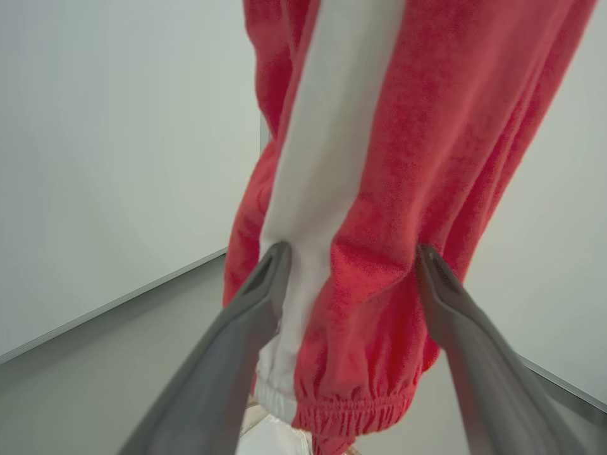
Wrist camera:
How far would I have to move to get from point (x=106, y=245) to point (x=86, y=258) in a straight line in cm?
About 3.9 centimetres
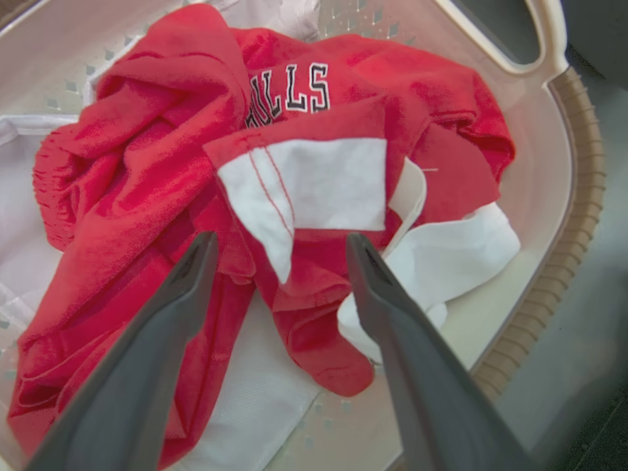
How far would I have to move to get from point (x=583, y=383) to point (x=578, y=370) in a straight line in cm?
About 1.3 centimetres
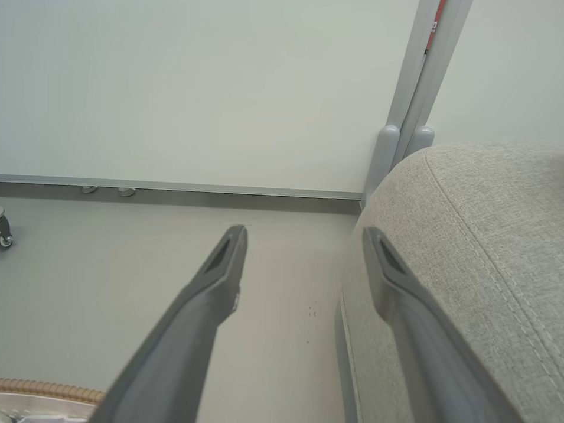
How far would I have to move to get from the pale wall @ (x=153, y=87) to point (x=325, y=190) in a straight line in cm?
About 38.8 centimetres
